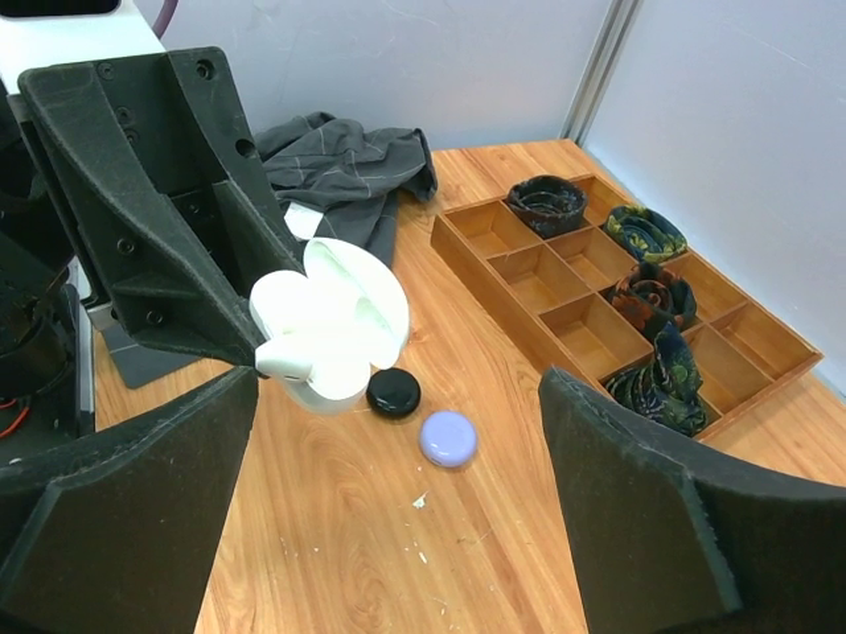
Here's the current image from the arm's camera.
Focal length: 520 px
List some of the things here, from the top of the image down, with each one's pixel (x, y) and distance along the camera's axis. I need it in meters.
1. dark gray cloth: [324, 163], 0.596 m
2. rolled patterned cloth: [549, 205], 0.623 m
3. rolled patterned cloth: [644, 233], 0.628 m
4. wooden compartment box: [547, 296], 0.585 m
5. rolled patterned cloth: [651, 297], 0.541 m
6. rolled patterned cloth: [664, 391], 0.436 m

